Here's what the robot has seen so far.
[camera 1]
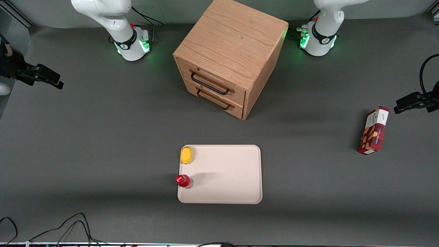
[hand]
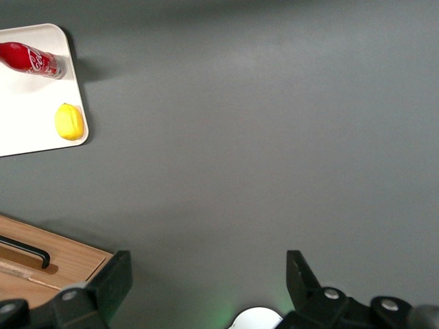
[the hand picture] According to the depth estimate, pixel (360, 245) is 714 millimetres from the camera.
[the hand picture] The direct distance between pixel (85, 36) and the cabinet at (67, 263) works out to 521 millimetres.
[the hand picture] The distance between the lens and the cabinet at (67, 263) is 597 millimetres.
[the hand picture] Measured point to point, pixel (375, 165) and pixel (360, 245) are 222 millimetres apart.
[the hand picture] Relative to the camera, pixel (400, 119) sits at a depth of 652 millimetres.
